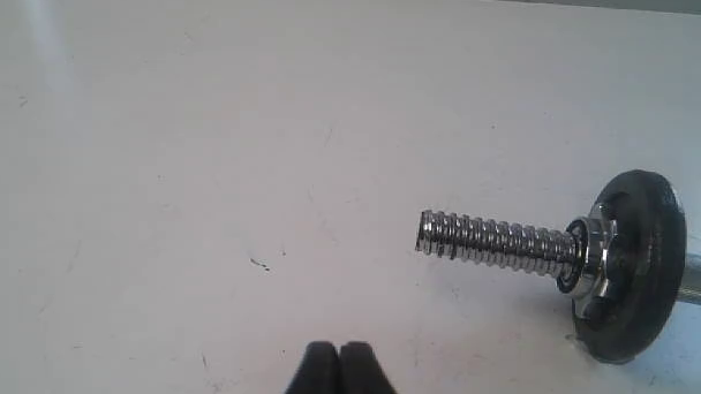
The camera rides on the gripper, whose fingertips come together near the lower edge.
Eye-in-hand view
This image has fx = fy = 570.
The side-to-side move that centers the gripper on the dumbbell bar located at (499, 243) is 7.2 centimeters right.
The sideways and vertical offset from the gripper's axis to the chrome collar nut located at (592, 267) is 10.8 centimeters right and 2.6 centimeters down.
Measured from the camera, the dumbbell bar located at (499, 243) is 24.8 centimeters away.
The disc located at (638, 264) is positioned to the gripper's right.
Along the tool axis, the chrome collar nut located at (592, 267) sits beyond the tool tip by 11.7 centimeters.
